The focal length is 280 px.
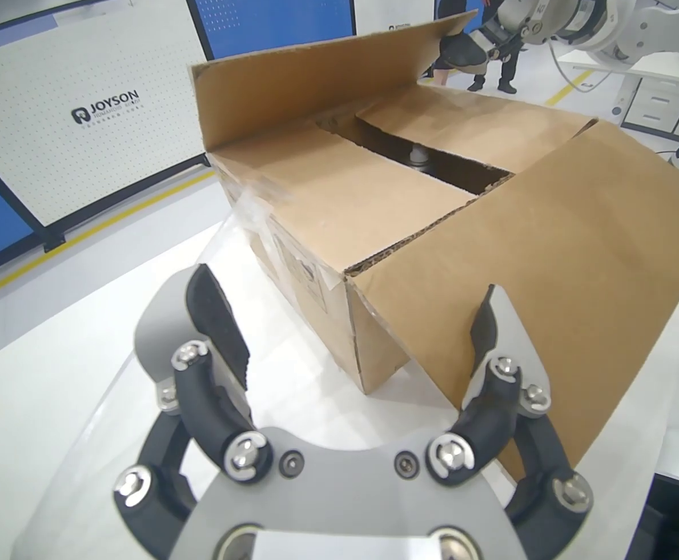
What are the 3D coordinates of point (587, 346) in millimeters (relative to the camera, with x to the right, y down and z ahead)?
(113, 31, 116)

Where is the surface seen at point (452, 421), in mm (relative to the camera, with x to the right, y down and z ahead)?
(96, 121, 229)

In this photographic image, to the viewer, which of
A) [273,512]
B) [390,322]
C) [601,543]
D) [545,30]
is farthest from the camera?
[545,30]

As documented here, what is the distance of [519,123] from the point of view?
238 millimetres

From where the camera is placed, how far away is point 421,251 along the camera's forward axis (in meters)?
0.141

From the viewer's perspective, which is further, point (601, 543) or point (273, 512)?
point (601, 543)

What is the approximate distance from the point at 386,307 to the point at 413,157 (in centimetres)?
25.4

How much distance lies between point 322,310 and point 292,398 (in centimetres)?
11.3

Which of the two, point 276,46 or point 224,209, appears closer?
point 224,209

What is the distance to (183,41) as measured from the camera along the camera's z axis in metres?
1.700

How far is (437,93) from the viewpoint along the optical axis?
32.1 centimetres

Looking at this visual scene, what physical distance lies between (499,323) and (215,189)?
218.8cm

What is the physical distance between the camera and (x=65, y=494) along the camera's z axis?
8.96 inches

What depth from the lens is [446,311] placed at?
0.123 meters

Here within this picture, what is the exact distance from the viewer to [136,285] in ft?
1.287

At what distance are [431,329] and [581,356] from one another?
6.8 centimetres

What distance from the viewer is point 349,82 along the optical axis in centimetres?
28.1

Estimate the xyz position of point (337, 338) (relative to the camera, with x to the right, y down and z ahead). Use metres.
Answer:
(-0.001, 0.045, 0.210)

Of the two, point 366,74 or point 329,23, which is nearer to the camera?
point 366,74

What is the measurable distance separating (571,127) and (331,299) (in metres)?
0.257

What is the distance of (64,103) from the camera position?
1.456 meters

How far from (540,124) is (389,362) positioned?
254mm

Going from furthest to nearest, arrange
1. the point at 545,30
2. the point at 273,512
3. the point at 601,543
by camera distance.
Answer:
the point at 545,30
the point at 601,543
the point at 273,512
